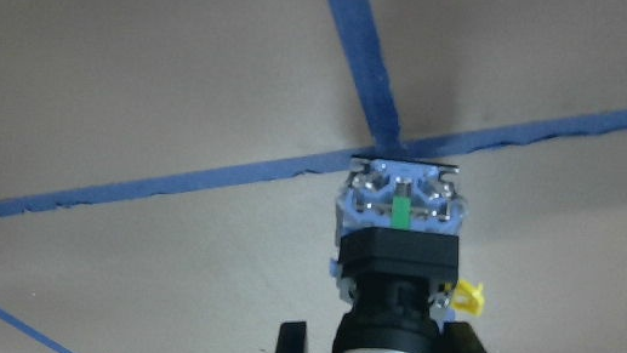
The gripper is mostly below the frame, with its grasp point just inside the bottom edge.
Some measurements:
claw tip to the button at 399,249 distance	3.0 centimetres
